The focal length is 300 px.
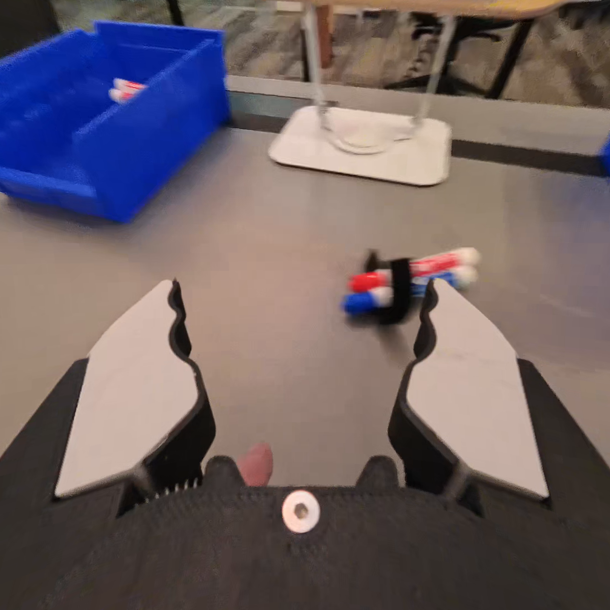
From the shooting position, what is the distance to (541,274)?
287 millimetres

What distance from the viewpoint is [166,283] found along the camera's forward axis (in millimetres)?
115

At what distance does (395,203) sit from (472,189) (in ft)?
0.32

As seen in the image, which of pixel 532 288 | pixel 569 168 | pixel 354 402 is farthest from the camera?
pixel 569 168

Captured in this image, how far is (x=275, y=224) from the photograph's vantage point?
1.099 feet

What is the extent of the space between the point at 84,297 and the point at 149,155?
17.3 cm

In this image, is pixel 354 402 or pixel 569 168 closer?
pixel 354 402

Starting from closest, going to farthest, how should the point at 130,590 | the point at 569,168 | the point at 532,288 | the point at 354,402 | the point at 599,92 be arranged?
the point at 130,590 → the point at 354,402 → the point at 532,288 → the point at 569,168 → the point at 599,92

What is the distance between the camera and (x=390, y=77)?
223.8 cm

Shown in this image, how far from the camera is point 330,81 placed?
87.32 inches

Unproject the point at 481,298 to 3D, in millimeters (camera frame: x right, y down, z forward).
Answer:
(159, -7, 274)

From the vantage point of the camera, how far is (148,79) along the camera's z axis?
0.47 meters

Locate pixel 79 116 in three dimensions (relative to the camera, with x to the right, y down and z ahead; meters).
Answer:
(-0.331, -0.278, 0.439)

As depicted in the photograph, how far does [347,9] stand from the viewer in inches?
120.90

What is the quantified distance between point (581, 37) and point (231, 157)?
3.97 meters

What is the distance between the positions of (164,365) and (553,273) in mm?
344

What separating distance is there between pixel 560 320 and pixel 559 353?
3.3 cm

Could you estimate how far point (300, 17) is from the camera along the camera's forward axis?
10.207 ft

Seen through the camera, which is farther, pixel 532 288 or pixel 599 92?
pixel 599 92

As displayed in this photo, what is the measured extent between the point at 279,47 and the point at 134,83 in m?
2.90

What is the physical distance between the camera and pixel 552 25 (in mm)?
2806

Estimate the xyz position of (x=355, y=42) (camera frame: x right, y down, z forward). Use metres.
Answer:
(0.445, -2.328, 2.652)
